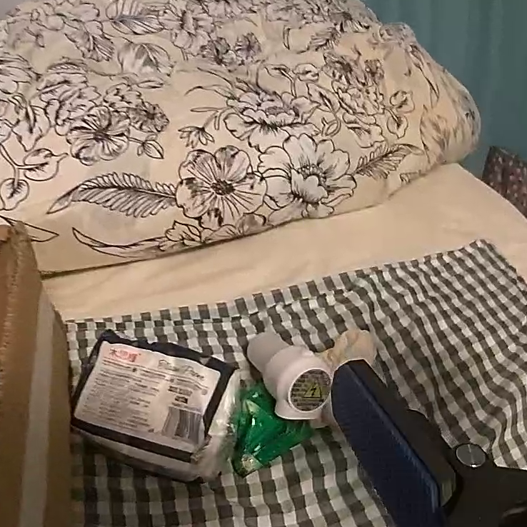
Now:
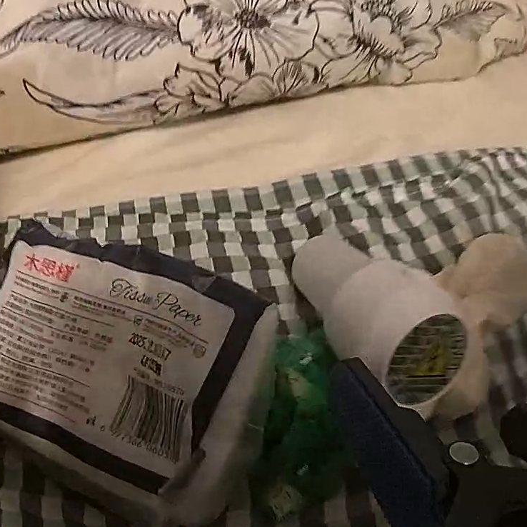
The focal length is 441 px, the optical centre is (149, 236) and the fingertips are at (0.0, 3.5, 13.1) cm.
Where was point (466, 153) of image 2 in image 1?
[361, 272]
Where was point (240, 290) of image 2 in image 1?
[221, 362]
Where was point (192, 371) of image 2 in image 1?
[201, 401]
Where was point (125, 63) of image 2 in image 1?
[140, 219]
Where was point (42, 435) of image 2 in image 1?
[123, 441]
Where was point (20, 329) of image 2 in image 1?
[110, 387]
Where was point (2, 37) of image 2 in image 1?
[58, 197]
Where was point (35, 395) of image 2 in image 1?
[119, 421]
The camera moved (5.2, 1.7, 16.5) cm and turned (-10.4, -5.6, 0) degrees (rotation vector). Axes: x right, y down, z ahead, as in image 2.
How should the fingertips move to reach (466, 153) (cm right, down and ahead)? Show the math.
Match in image 1: (361, 272)
Lens distortion: too large to triangulate
Estimated depth: about 23.0 cm
Right of the camera: about 20.8 cm
Down from the camera: about -5.4 cm
Offset = (right, down, depth) - fingertips = (20.8, -5.4, 23.0) - (0.0, 3.5, 13.1) = (20.8, -8.9, 9.9) cm
Is that point where the fingertips would close? no
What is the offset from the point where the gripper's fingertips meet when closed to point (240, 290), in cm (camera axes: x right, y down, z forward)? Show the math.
Match in image 1: (221, 362)
Lens distortion: too large to triangulate
Estimated depth: about 14.8 cm
Right of the camera = (x - centre x) * depth / focal length = (240 - 149) * 14.8 / 441 = 3.1 cm
Down from the camera = (y - centre y) * depth / focal length = (290 - 236) * 14.8 / 441 = 1.8 cm
Offset = (right, down, depth) - fingertips = (3.1, 1.8, 14.8) - (0.0, 3.5, 13.1) = (3.1, -1.7, 1.7) cm
Is that point where the fingertips would close? no
